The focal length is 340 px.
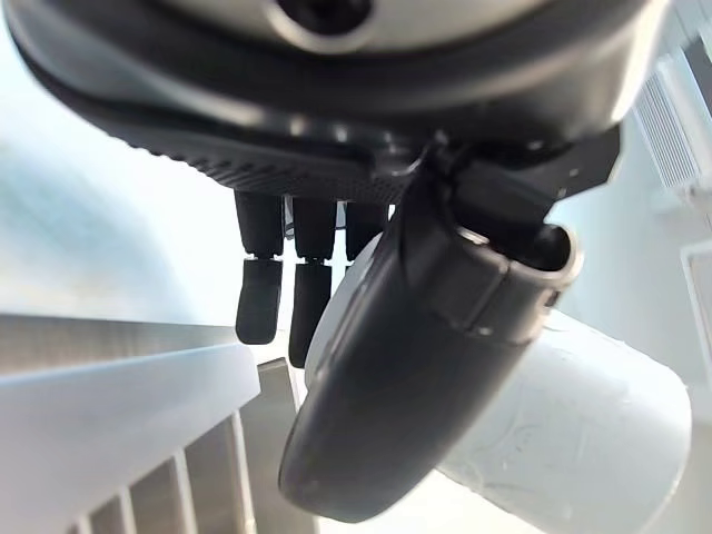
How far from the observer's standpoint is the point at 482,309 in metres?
0.066

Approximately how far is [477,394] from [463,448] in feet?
0.128

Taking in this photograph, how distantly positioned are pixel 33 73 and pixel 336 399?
0.078 meters

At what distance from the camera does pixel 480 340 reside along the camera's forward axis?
0.070m

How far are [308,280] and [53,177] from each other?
94mm

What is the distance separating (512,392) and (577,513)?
0.044m

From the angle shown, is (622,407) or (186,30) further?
(622,407)

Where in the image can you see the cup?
(569, 433)

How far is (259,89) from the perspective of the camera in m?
0.051

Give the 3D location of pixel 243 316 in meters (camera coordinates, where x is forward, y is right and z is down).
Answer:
(0.138, -0.052, 0.015)

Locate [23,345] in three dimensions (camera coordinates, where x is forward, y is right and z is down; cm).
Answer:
(9.1, -9.5, 1.8)

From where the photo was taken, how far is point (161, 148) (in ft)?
0.206

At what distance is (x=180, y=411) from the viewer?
11.2cm

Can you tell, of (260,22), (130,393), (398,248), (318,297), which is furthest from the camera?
(318,297)

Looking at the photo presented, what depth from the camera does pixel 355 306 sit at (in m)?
0.074

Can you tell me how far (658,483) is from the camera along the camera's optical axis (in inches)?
3.92

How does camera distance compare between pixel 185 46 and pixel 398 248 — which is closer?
pixel 185 46

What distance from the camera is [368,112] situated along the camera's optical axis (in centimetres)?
5.3
